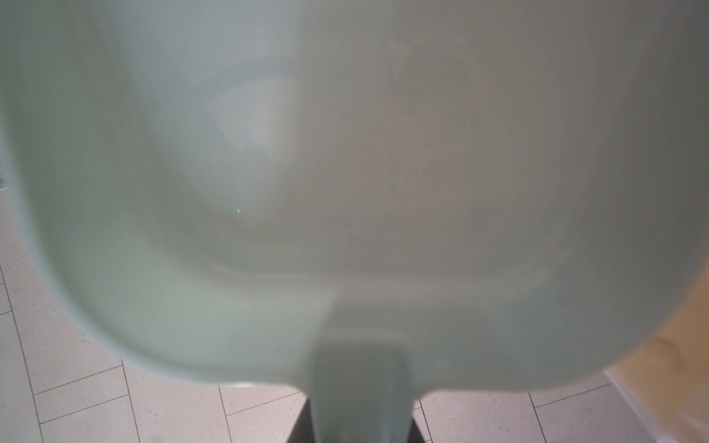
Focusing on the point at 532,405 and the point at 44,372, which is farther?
the point at 44,372

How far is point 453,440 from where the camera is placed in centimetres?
34.0

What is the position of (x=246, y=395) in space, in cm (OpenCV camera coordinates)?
(-14.5, 21.8, 37.6)

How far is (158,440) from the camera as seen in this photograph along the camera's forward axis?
372 millimetres

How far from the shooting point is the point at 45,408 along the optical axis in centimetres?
38.1

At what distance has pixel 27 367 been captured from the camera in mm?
387

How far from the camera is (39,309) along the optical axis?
39.6cm

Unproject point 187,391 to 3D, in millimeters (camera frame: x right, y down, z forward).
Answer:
(-225, 215, 378)

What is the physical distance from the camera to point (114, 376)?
38.4cm

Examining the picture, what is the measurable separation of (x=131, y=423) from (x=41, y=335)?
175 millimetres

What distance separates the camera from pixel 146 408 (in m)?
0.38

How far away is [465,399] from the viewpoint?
13.60 inches

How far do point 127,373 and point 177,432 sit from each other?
0.10m

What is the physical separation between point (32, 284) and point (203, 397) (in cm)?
29.2

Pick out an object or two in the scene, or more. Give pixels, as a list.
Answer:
- pale-blue plastic dustpan [353, 159]

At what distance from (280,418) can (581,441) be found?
1.200 feet
